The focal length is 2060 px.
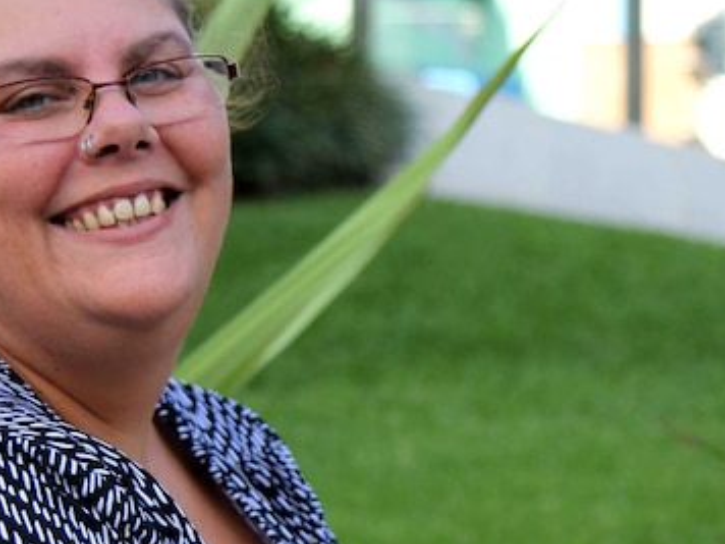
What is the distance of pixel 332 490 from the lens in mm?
6170

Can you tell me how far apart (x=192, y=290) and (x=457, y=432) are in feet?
17.2

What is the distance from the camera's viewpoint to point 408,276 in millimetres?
9457

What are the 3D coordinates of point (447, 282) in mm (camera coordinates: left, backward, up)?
(-385, -9415, -47)

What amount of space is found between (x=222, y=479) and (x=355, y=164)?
9.79 m

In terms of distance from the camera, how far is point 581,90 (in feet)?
44.6

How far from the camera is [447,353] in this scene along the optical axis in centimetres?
826

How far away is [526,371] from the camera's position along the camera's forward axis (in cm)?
801

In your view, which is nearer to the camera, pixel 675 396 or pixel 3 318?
pixel 3 318

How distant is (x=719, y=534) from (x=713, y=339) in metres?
3.03

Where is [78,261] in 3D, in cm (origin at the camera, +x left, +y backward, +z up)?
(24, -174, 1)

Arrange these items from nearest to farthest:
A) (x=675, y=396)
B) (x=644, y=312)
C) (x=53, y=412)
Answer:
(x=53, y=412), (x=675, y=396), (x=644, y=312)

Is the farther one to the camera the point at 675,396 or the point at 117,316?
the point at 675,396

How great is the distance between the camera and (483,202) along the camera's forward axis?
11831 millimetres

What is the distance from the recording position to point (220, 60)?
1945 millimetres

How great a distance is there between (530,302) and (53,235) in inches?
296

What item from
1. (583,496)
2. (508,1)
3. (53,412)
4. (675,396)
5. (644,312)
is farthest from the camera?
(508,1)

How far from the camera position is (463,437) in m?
6.93

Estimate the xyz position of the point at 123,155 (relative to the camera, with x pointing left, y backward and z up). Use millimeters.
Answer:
(207, -1781, 101)

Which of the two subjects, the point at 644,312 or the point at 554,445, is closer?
the point at 554,445

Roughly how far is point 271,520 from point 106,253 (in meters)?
0.47

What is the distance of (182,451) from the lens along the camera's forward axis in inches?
83.6

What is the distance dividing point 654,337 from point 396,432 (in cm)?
206
